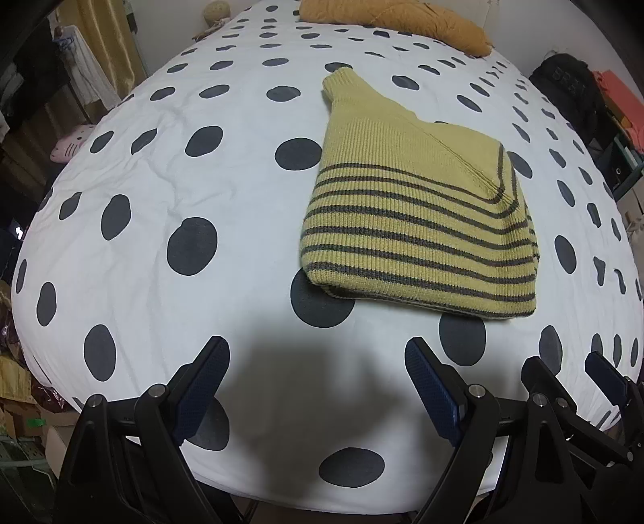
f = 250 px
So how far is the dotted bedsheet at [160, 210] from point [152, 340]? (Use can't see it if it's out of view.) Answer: 15.1 cm.
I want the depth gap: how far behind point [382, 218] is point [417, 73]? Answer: 22.2 cm.
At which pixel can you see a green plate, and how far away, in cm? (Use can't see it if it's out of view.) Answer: can't see it
